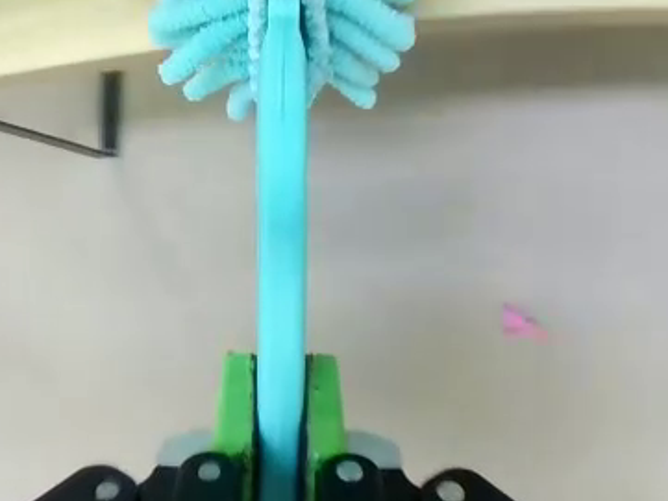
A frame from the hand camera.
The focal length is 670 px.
the surface at <267, 19>-the surface at <450, 477> closer to camera ... the surface at <450, 477>
distance camera to the surface at <548, 243> ... 33.1 cm
range to the surface at <91, 80> ... 38.1 cm
the surface at <526, 119> depth from viewpoint ... 33.2 cm
